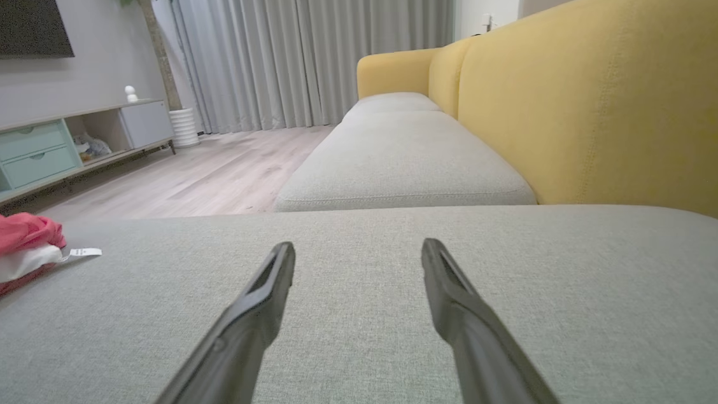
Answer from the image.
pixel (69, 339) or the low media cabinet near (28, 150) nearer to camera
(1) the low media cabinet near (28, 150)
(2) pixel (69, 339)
(2)
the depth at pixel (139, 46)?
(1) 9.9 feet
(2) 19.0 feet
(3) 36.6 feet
(1)
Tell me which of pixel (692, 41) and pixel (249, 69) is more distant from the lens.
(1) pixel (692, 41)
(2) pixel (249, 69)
(2)
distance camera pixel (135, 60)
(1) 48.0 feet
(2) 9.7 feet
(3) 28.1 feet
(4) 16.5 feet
(2)
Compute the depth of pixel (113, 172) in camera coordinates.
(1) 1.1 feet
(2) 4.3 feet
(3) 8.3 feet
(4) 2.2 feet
(3)
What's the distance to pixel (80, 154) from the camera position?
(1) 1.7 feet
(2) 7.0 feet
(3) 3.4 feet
(2)
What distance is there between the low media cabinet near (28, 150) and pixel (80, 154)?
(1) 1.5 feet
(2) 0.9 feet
(1)
